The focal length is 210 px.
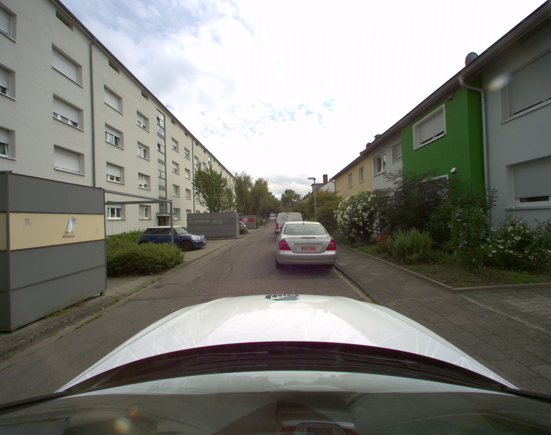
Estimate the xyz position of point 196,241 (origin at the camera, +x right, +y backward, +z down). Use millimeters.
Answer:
(-4640, -11612, 1402)

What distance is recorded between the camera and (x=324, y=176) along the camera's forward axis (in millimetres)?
39045

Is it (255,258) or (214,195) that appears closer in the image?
(255,258)

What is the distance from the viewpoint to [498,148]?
6.45m

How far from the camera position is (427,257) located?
6.12 meters

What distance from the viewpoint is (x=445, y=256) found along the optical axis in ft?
19.1

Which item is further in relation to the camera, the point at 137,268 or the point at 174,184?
the point at 174,184

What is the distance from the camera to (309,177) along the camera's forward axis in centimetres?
1585

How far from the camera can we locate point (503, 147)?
20.7 ft

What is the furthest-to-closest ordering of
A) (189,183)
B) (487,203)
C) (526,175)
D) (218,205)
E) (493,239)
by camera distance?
1. (189,183)
2. (218,205)
3. (487,203)
4. (526,175)
5. (493,239)

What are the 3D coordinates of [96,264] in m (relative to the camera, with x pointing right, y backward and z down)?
(-3.81, -4.30, 0.99)

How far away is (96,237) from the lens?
4308mm

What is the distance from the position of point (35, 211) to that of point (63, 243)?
26.5 inches

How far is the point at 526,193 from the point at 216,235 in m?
18.6

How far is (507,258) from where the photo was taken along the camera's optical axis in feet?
16.1

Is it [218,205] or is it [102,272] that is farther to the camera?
[218,205]

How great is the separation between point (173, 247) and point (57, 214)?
3914 millimetres

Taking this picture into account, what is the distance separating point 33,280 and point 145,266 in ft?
9.99

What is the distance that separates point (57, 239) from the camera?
354 cm

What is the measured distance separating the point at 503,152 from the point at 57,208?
36.7 ft

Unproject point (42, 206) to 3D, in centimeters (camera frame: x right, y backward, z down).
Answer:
(-381, -332, -16)

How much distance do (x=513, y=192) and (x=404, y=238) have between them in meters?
3.57

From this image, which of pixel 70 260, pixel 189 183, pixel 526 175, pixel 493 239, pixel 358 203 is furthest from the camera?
pixel 189 183
